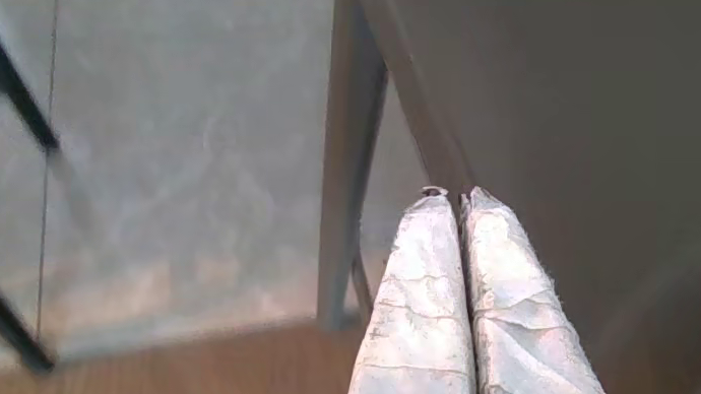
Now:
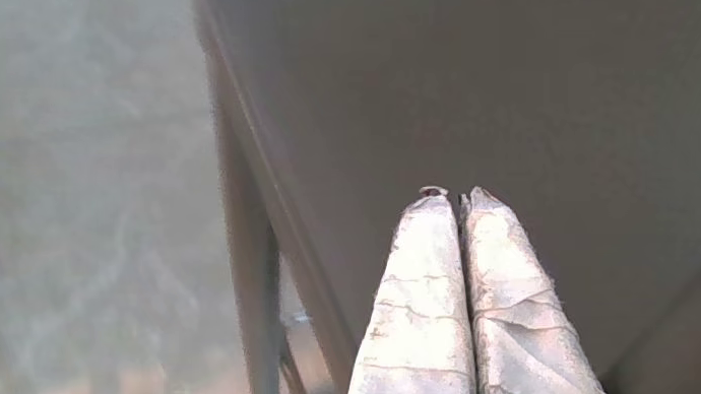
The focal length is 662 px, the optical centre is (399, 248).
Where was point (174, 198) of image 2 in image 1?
[259, 108]
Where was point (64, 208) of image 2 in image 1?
[157, 105]
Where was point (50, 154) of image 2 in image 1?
[147, 53]
